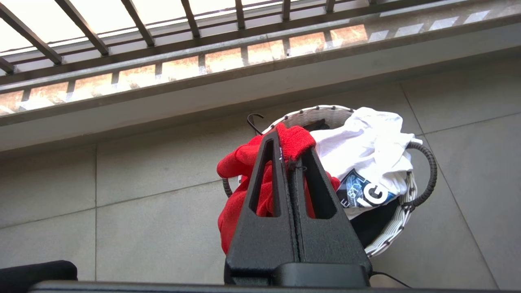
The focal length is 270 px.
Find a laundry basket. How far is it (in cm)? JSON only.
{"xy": [335, 114], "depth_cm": 66.0}
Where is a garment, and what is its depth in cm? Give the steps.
Pixel: (364, 156)
Edge pixels: (351, 115), (392, 199)
Apparent size = √((392 − 351)² + (199 − 115)²) = 93 px
Physical size ≈ 20.9 cm
Depth = focal length × physical size / apparent size = 270 × 20.9 / 93 = 60.7 cm
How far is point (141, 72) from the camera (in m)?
0.788
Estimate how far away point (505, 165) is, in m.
0.935
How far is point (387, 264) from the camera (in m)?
0.843
